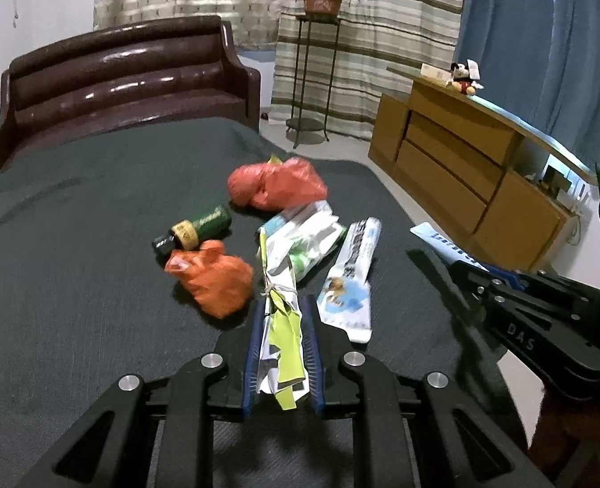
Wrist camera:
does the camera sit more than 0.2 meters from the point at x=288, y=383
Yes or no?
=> no
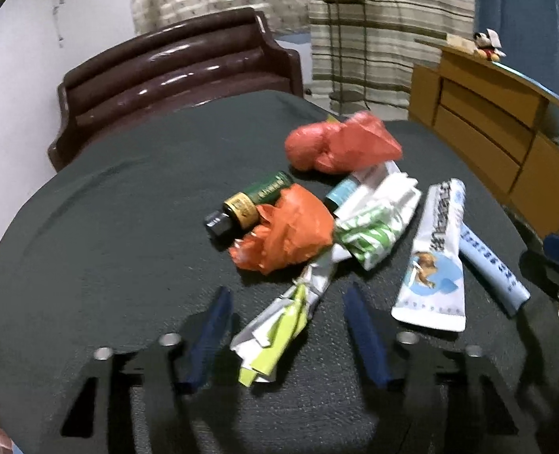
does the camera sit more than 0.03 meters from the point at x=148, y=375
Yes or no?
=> yes
